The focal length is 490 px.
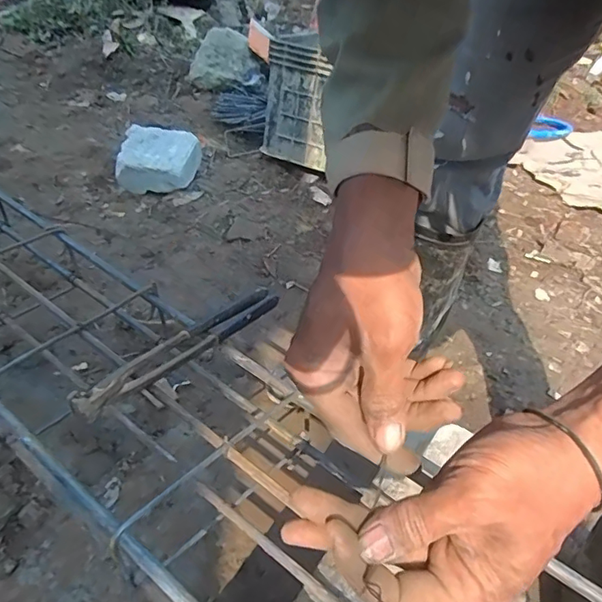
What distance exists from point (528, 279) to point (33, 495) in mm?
1036

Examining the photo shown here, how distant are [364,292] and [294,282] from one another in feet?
2.57

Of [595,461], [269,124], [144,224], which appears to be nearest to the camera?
[595,461]

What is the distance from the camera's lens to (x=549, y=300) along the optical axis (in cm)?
107.2

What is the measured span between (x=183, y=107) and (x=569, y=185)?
1316mm

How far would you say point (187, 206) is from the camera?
4.120ft

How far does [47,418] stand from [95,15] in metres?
2.09

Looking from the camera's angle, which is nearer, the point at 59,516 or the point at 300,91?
the point at 59,516

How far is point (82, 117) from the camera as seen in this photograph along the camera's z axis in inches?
64.10

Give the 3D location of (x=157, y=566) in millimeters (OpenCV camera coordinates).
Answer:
(-95, 176, 329)

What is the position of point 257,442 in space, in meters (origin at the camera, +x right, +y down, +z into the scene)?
(-0.065, 0.210, 0.735)

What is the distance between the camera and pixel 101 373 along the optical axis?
81.6cm

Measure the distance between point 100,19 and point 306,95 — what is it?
1.43m

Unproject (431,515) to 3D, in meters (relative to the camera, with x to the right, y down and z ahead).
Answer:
(0.064, 0.105, 0.244)

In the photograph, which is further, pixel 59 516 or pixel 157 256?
pixel 157 256

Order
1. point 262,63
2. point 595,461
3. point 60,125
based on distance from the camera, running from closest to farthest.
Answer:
1. point 595,461
2. point 60,125
3. point 262,63

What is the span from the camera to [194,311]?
0.96 m

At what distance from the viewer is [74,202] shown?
4.112 ft

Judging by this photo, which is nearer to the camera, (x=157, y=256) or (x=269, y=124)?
(x=157, y=256)

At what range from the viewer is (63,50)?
2033 millimetres

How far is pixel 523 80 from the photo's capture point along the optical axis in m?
0.47

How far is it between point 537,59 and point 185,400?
2.122 ft

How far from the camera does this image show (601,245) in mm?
1258
